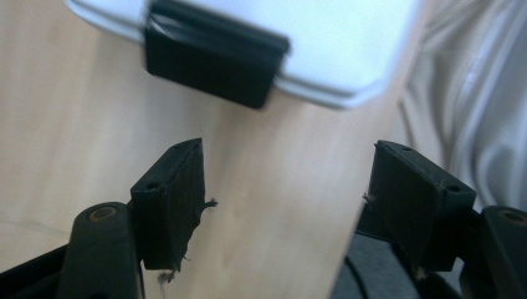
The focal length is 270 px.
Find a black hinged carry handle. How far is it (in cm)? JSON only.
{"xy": [211, 52], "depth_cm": 12.7}
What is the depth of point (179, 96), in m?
0.277
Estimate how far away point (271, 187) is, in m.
0.288
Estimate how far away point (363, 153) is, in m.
0.284
